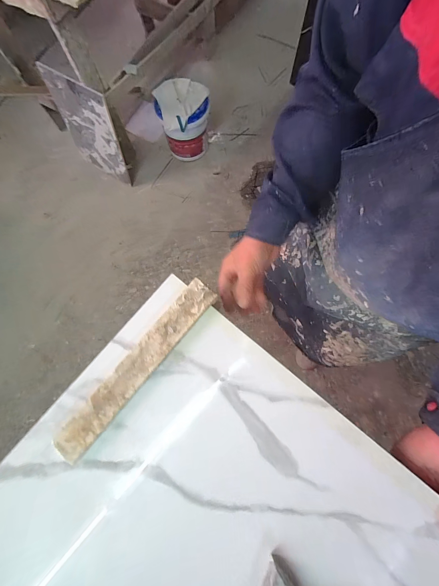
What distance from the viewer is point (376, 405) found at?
1.130m

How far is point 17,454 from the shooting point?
1.068ft

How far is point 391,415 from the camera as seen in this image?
43.99 inches

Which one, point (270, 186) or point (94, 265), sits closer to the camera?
point (270, 186)

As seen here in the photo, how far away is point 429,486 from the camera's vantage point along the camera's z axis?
0.314 m

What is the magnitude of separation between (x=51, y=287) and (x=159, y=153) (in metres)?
0.956

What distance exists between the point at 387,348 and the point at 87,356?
3.893 ft

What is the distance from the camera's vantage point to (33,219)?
1.336 m

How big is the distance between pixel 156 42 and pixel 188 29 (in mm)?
254

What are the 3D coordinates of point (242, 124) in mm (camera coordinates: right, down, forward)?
(139, -1016, 1501)

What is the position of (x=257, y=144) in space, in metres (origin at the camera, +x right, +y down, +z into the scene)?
(0.224, -0.881, 1.473)

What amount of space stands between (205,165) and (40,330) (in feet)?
4.090

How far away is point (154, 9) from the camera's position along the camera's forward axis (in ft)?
4.769

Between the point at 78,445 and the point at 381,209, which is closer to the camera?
the point at 381,209

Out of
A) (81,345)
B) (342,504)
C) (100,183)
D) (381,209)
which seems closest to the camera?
(381,209)

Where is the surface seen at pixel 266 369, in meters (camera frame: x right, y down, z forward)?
(0.065, 0.107, 0.346)

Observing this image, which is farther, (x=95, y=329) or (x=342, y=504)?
(x=95, y=329)

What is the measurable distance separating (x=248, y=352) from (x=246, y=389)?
0.050m

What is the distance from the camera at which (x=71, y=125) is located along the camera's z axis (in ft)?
3.993

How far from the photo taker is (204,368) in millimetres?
346

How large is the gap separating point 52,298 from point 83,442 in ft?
3.894

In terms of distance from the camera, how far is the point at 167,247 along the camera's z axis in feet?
4.381

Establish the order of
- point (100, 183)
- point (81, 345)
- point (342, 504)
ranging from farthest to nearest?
point (100, 183)
point (81, 345)
point (342, 504)
